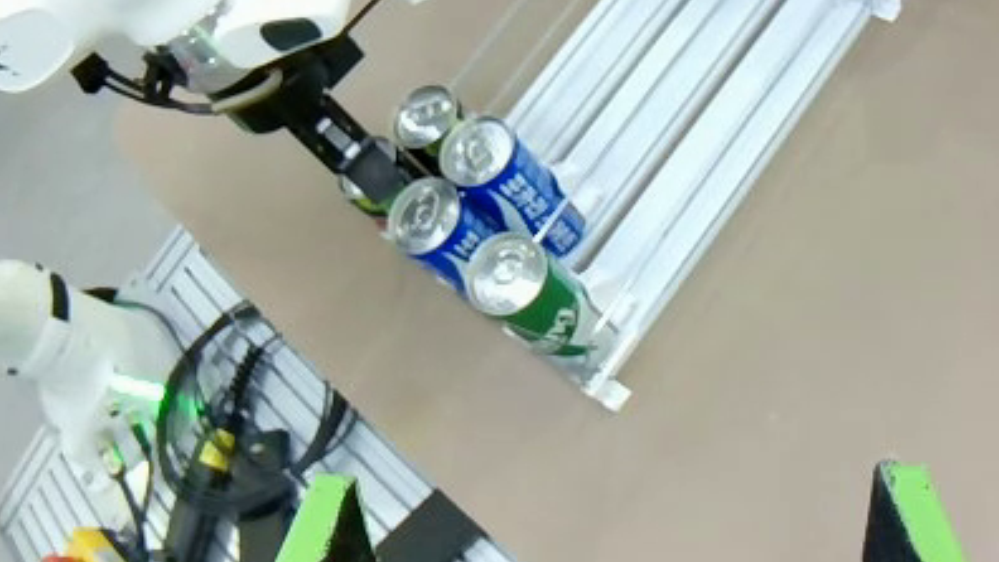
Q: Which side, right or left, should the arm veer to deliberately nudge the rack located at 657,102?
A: right
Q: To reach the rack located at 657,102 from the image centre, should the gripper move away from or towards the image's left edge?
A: away from
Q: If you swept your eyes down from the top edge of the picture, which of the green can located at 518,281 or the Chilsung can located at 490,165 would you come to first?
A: the Chilsung can
